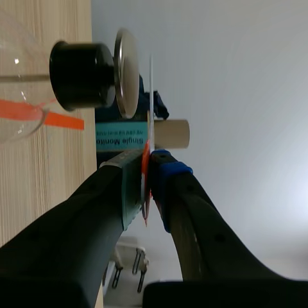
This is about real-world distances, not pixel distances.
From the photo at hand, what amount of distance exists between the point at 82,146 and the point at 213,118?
795 millimetres

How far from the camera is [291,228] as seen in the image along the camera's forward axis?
179.4cm

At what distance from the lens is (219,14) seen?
2.775 feet

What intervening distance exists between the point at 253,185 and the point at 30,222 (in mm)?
1377

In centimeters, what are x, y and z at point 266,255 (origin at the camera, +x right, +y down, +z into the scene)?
(100.7, 90.6, 216.6)

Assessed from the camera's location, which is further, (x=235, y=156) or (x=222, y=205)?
(x=222, y=205)

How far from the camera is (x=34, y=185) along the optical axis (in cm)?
31.4

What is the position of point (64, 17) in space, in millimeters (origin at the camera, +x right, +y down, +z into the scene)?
(-143, -218, 407)

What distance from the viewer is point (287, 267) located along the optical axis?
216.3 centimetres

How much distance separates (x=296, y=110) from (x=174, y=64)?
0.583 m

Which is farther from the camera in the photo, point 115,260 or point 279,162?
point 115,260

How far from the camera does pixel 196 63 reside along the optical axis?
967 mm

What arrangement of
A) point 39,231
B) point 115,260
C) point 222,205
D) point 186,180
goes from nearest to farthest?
point 39,231, point 186,180, point 222,205, point 115,260

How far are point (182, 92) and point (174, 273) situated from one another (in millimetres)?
1889

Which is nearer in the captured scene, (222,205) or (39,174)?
(39,174)

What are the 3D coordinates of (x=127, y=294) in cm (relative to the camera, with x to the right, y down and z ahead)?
(-24.2, 128.3, 230.6)

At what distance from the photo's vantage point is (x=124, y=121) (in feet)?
1.980

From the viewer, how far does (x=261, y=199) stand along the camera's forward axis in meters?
1.556

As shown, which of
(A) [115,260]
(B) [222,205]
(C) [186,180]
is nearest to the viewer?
(C) [186,180]

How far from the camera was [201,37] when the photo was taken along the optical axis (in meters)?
0.902

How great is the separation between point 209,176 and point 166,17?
0.883m

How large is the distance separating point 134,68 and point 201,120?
103.4cm

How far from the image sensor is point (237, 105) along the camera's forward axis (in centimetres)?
108.0
